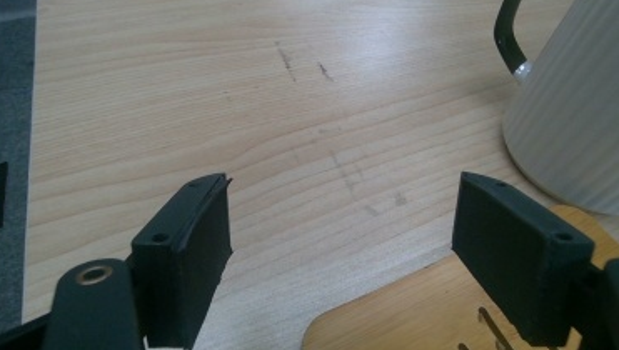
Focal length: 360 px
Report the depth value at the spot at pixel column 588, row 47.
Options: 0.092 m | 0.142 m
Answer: 0.142 m
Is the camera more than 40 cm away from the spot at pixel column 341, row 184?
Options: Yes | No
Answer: No
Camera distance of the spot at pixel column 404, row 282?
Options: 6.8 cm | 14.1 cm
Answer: 14.1 cm
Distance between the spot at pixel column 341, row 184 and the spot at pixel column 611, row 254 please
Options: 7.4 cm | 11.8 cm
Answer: 11.8 cm
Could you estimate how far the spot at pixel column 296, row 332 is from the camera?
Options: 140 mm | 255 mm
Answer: 140 mm
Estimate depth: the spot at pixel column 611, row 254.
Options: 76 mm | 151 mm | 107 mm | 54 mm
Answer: 151 mm
